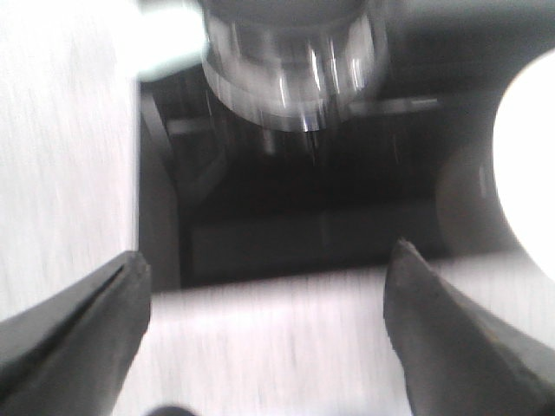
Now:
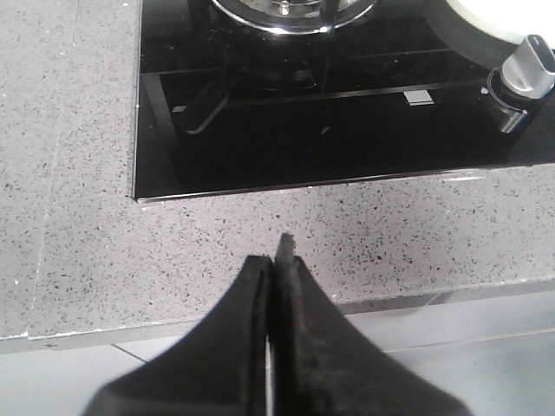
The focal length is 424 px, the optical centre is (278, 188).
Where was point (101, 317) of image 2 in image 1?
out of view
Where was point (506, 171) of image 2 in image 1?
[503, 256]
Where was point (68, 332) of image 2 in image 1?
out of view
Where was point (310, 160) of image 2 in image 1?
[310, 245]
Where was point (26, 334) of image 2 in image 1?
out of view
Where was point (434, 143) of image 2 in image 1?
[433, 226]
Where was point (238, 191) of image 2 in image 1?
[239, 280]
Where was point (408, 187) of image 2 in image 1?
hidden
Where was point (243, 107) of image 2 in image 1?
[242, 184]
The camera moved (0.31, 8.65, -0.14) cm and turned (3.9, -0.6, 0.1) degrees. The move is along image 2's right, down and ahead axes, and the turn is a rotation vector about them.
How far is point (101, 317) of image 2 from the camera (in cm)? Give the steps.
Same point in image 1: out of view, so can't triangulate
Depth by eye ≈ 26.5 cm
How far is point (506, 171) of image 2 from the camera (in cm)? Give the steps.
Same point in image 1: (503, 256)
Lens distortion: small
With the camera's turn undone = (503, 256) rotated by (-3.9, 0.6, -0.1) degrees = (512, 286)
Shift in y = 286 - 171 = 115 px
Pixels from centre = 286 - 188 = 98 px
Depth = (focal length × move down - pixels from centre × move ahead) / shift = (424 × 8.65 - 98 × (-0.14)) / 115 = (3667.6 - (-13.72)) / 115 = 3681.32 / 115 = 32.0 cm
